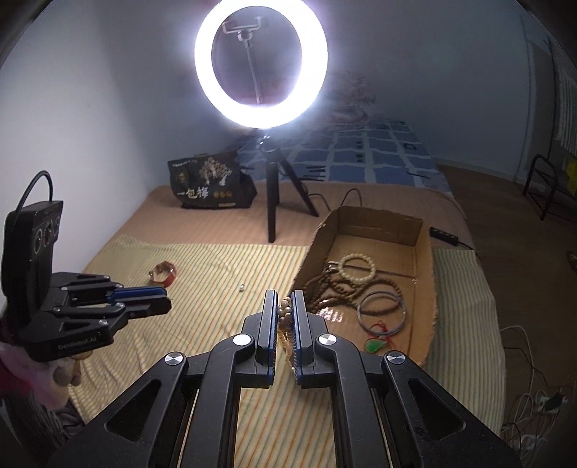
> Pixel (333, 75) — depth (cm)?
82.9
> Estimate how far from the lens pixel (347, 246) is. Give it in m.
0.382
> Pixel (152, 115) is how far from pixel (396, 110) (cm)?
143.8
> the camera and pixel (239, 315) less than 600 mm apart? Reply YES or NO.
YES
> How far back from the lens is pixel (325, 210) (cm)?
49.6
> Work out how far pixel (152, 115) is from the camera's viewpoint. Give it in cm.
63.7
